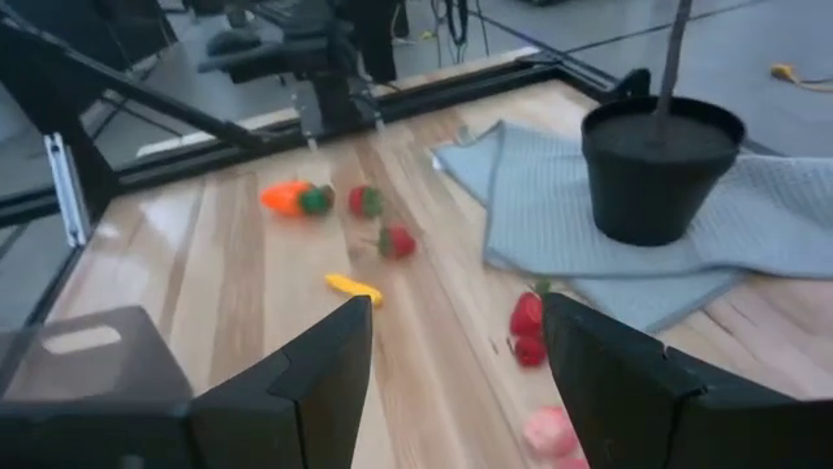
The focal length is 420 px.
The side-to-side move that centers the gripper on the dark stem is 183 millimeters to the right.
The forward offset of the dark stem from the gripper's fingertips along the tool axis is 257 millimeters.
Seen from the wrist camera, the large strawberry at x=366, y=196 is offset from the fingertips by 68 millimeters to the left.
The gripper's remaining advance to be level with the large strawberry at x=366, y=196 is 363 millimeters.
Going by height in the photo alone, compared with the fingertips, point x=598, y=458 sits lower.
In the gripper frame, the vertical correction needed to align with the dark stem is 36 millimeters up.
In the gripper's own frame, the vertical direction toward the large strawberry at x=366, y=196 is down.
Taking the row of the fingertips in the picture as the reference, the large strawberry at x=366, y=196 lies above it.
